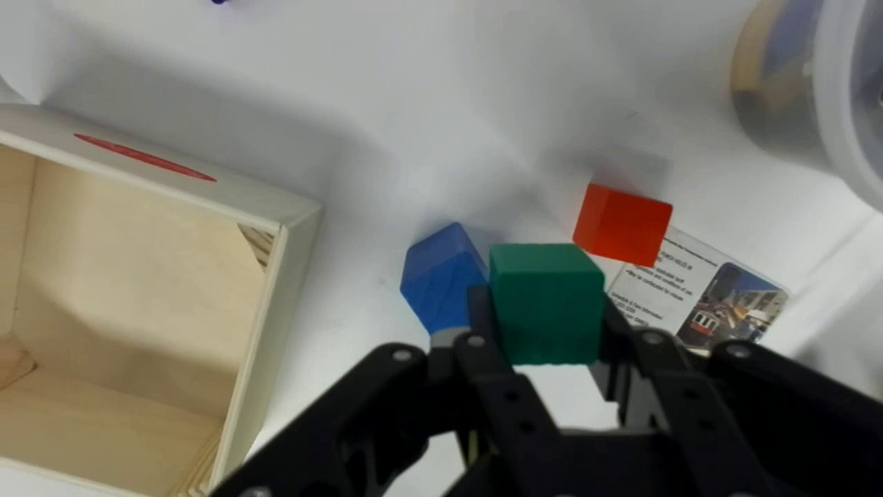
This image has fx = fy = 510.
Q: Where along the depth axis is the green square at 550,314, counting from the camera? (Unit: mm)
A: 142 millimeters
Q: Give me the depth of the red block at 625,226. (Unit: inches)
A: 8.4 inches
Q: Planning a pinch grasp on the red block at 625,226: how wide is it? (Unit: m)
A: 0.039 meters
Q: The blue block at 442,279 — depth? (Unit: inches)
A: 7.4 inches
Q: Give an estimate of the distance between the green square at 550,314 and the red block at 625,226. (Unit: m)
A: 0.090 meters
